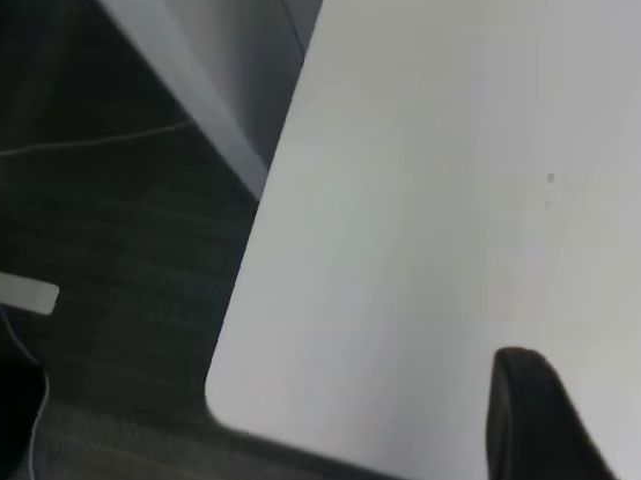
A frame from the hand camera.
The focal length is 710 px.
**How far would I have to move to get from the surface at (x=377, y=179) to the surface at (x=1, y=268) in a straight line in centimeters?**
132.9

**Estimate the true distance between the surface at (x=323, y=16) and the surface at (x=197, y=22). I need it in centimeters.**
14.1

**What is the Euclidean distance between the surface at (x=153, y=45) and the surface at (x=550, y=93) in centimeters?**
30.1

